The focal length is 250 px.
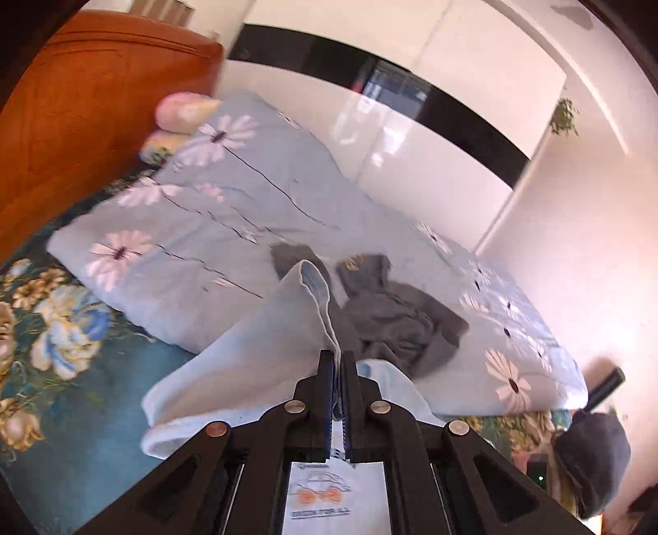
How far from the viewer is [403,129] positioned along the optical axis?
3.942 ft

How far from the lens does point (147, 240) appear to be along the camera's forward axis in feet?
1.110

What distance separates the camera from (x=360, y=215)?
88.5 centimetres

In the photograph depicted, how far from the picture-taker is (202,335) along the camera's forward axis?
32.2 centimetres

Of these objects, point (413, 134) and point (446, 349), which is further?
point (413, 134)

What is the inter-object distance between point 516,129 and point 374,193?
3.668ft

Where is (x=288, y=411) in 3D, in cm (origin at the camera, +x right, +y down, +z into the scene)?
(-1.4, 3.8, 7.2)

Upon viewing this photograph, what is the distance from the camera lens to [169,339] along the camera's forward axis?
0.316 metres

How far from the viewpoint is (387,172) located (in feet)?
4.506

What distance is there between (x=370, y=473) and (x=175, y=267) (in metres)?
0.428

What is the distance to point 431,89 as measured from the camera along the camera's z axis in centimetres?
102.5

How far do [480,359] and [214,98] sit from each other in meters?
1.103

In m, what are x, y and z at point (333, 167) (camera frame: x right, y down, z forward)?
(0.003, -0.447, 0.855)

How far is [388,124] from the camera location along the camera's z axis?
1.192 m

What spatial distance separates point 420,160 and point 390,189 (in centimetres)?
26.4

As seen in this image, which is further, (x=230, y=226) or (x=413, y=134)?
(x=413, y=134)

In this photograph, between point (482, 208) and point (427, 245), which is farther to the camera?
point (482, 208)

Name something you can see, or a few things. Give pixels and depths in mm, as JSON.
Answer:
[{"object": "grey garment", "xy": [395, 317], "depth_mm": 472}]
